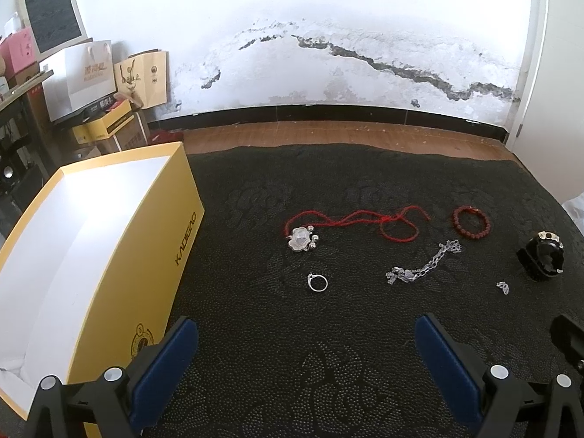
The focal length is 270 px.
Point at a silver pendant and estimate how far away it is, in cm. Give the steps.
Position in the image: (301, 238)
Endpoints: (288, 241), (318, 236)
Size in pixels = √((318 − 288)² + (241 − 236)²) = 30 px
Real size ≈ 3.4 cm
Distance = focal length × real size ÷ size in pixels = 270 × 3.4 ÷ 30 = 30.6 cm
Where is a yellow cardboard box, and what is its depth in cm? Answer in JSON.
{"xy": [85, 278], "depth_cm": 26.6}
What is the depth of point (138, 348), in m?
0.178
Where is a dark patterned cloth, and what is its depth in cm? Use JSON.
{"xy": [308, 404], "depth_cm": 19.1}
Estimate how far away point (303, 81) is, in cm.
131.8
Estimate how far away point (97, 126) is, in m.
0.899
